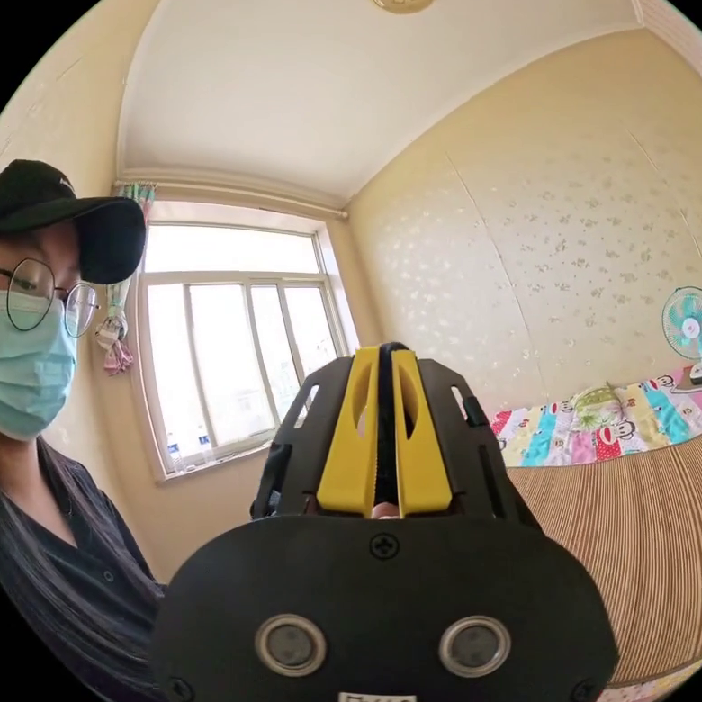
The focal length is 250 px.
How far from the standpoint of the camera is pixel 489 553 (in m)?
0.038

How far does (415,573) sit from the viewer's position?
3.8 cm

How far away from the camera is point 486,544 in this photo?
0.131 ft

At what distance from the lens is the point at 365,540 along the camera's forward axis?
0.045 metres

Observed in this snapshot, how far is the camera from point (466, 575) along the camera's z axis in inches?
1.40

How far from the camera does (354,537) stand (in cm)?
4.6

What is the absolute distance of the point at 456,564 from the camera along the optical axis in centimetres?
3.8
